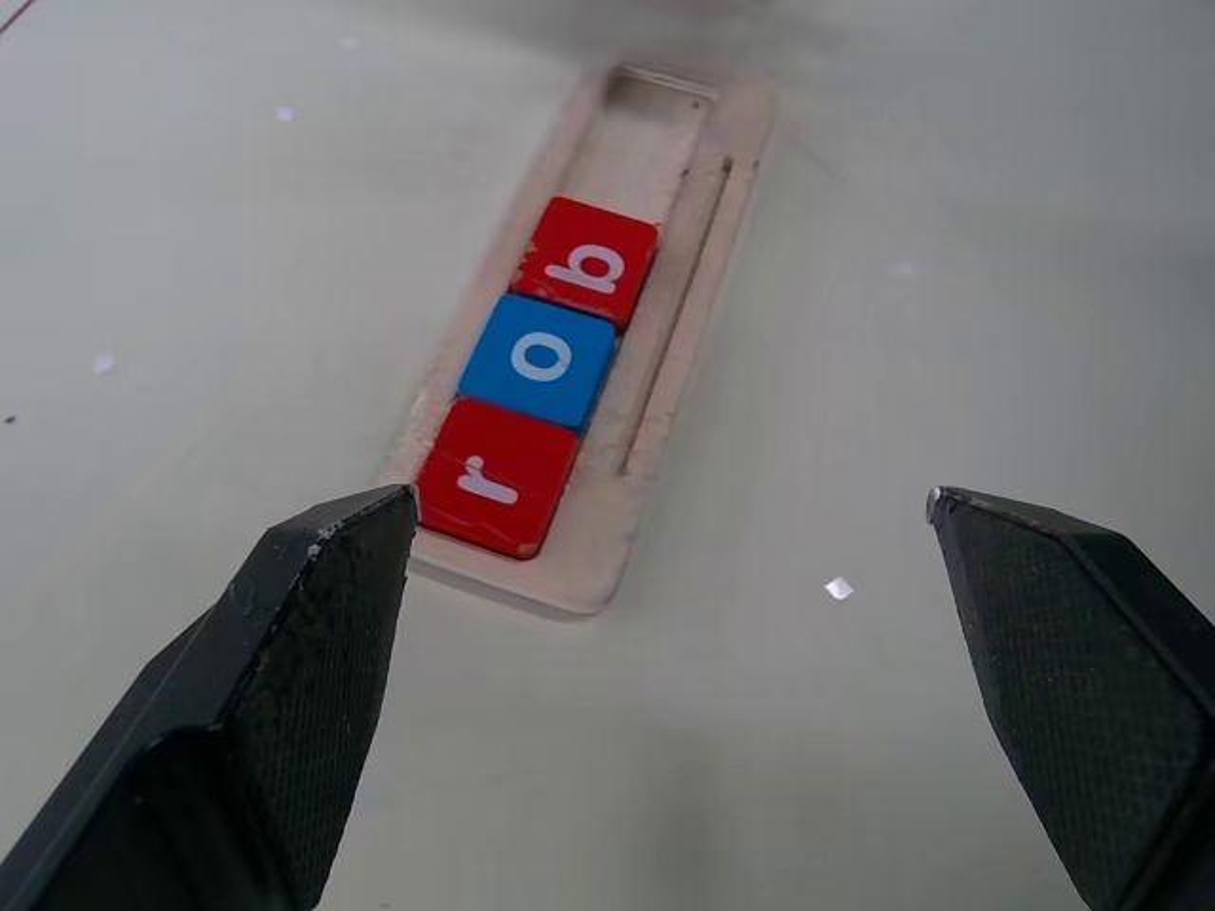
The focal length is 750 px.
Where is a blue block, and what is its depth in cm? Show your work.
Pixel: (542, 359)
Edges: (479, 341), (602, 379)
Size in the image = sqrt((602 - 479)^2 + (379 - 341)^2) = 129 px
Actual size: about 3.1 cm
Depth = focal length * actual size / size in the image = 750 * 3.1 / 129 = 18.0 cm
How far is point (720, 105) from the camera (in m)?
0.227
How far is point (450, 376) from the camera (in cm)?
18.2
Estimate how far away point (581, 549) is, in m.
0.166
